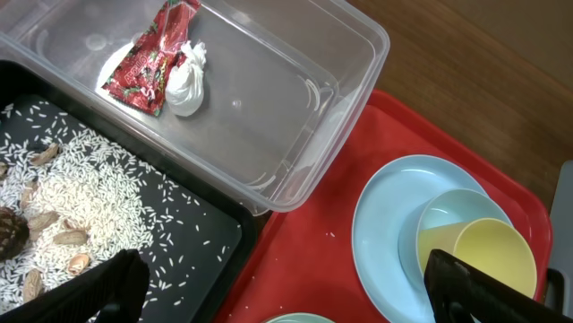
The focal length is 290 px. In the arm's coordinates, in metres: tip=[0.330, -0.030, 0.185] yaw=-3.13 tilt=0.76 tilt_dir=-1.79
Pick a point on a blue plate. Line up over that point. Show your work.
Blue plate: pixel (418, 176)
Spot straight below the gripper: (242, 252)
Offset right in the picture ~ 0.197 m
Offset up in the picture ~ 0.084 m
Picture right, in the arm's axes = (cos(yaw), sin(yaw)) = (cos(-3.13), sin(-3.13)) = (-1.000, -0.012)
Picture up, in the arm's axes = (-sin(yaw), cos(yaw)) = (0.012, -1.000)
Move = offset right * picture right + offset up * picture up = 0.197 * (-1.000, -0.012) + 0.084 * (0.012, -1.000) = (-0.196, -0.086) m
Target = tip + move = (0.330, -0.030) + (-0.196, -0.086) = (0.134, -0.116) m
Length of the move = sqrt((-0.196)**2 + (-0.086)**2) = 0.214 m
Lined up to begin with (within 0.02 m)? 0.214 >= 0.02, so no
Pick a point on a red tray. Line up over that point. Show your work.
Red tray: pixel (299, 277)
Spot straight below the gripper: (242, 252)
Offset right in the picture ~ 0.057 m
Offset up in the picture ~ -0.024 m
Picture right, in the arm's axes = (cos(yaw), sin(yaw)) = (cos(-3.13), sin(-3.13)) = (-1.000, -0.012)
Picture up, in the arm's axes = (-sin(yaw), cos(yaw)) = (0.012, -1.000)
Move = offset right * picture right + offset up * picture up = 0.057 * (-1.000, -0.012) + (-0.024) * (0.012, -1.000) = (-0.057, 0.023) m
Target = tip + move = (0.330, -0.030) + (-0.057, 0.023) = (0.273, -0.007) m
Length of the move = sqrt((-0.057)**2 + 0.023**2) = 0.061 m
Lined up to begin with (within 0.02 m)? 0.061 >= 0.02, so no
